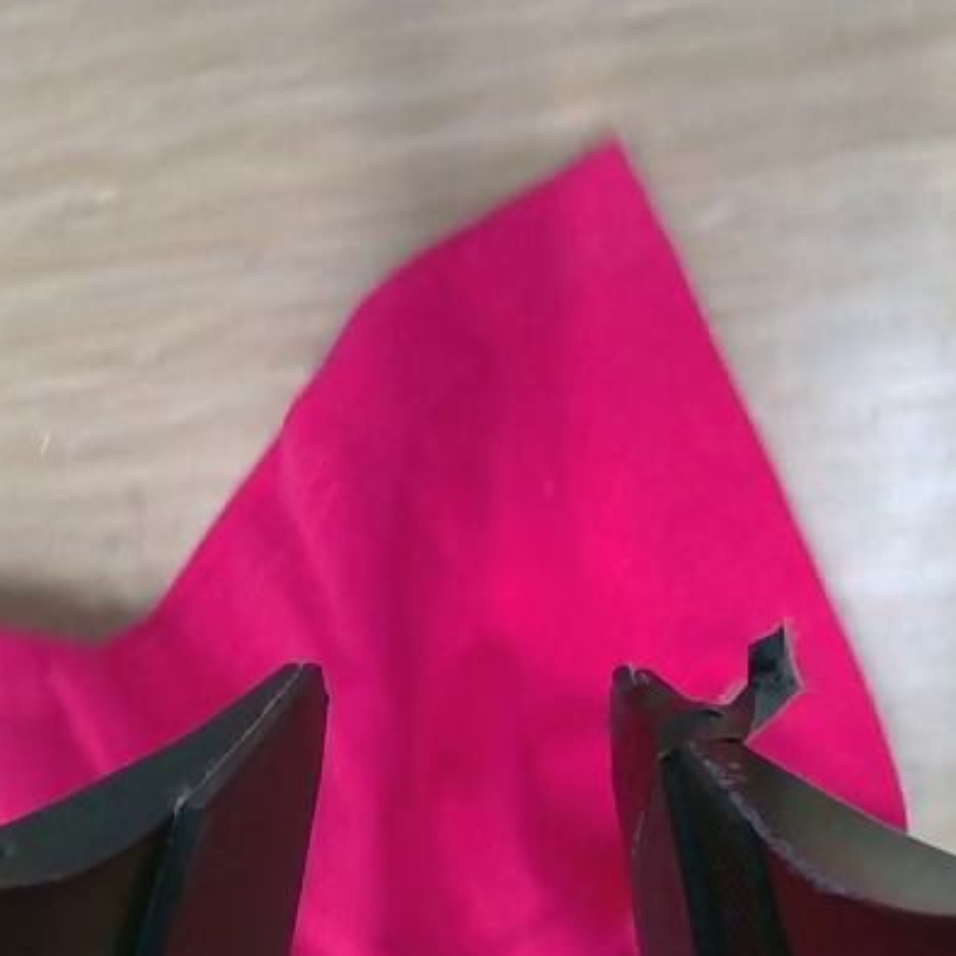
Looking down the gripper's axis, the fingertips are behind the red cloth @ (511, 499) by 7 centimetres.
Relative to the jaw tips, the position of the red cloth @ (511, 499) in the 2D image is higher.
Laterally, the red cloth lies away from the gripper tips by 1 centimetre right.
